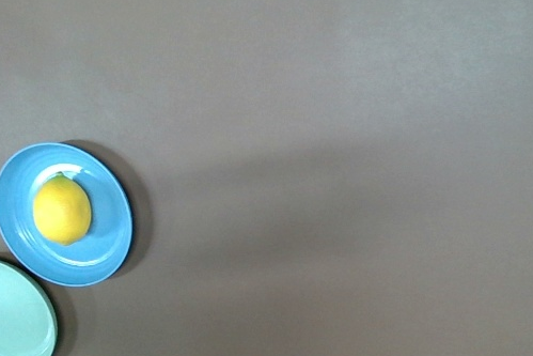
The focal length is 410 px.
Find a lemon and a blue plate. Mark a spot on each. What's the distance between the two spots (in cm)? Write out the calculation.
Lemon: at (62, 214), depth ≈ 50.5 cm
Blue plate: at (81, 264), depth ≈ 57.7 cm
Difference in the image plane ≈ 7.1 cm
Depth difference = 57.7 − 50.5 = 7.2 cm
Distance = √(difference in the image plane² + depth difference²) = √(7.1² + 7.2²) = 10.1 cm
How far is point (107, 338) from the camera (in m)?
0.62
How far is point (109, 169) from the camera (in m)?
0.55
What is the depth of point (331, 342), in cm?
56.9
